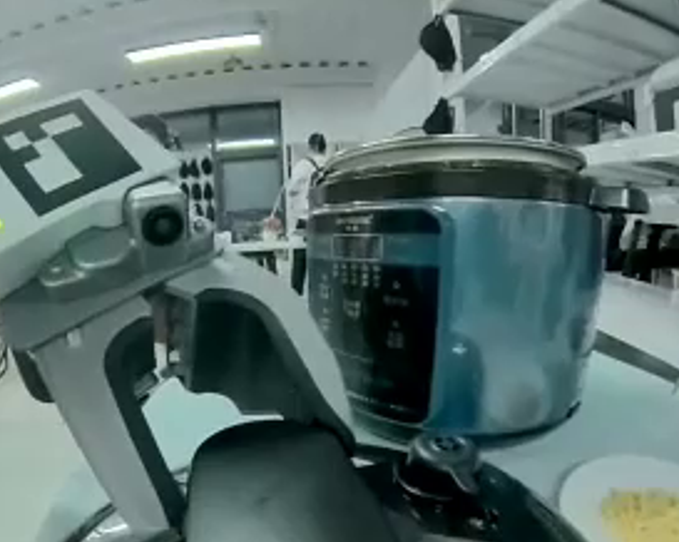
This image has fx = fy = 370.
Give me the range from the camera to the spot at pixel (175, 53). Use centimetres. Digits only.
321.4

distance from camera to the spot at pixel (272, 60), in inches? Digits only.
175.2

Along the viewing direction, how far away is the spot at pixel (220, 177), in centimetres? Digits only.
491.2

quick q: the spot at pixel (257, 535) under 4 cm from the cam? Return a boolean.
false

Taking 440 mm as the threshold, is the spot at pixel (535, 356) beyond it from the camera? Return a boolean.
false

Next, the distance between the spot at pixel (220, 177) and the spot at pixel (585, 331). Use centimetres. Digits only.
514.3

